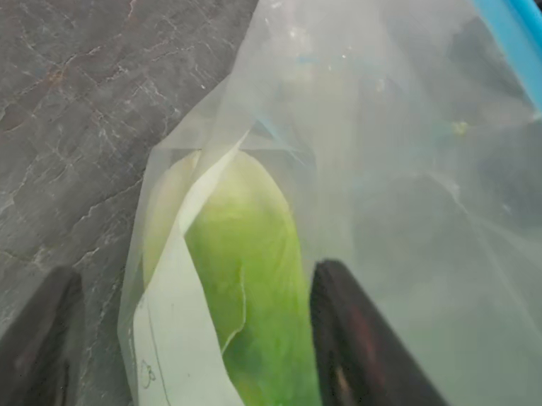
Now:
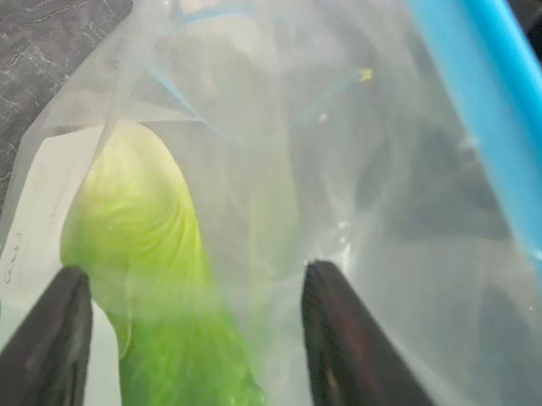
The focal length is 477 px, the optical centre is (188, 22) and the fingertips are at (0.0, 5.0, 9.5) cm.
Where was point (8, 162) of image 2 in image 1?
[129, 177]
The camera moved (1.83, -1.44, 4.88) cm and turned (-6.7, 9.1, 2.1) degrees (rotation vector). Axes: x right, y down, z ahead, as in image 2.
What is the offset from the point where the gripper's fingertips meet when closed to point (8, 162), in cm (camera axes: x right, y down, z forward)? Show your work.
Same point in image 1: (129, 177)
Lens distortion: small
With the camera's turn undone = (129, 177) rotated by (6.7, -9.1, -2.1) degrees = (58, 125)
Disparity in x = 58 − 8 = 50 px
Pixels from centre = 58 − 188 = -130 px
Depth = (focal length × move right − pixels from centre × move ahead) / disparity = (477 × 1.83 − (-130) × 4.88) / 50 = (872.91 − (-634.4)) / 50 = 1507.31 / 50 = 30.1 cm
Right of the camera ≈ -11.4 cm
Down from the camera ≈ 8.3 cm
Offset = (right, down, depth) − fingertips = (-11.4, 8.3, 30.1) − (0.0, 5.0, 9.5) = (-11.4, 3.3, 20.6) cm
Is that point where the fingertips would close? no
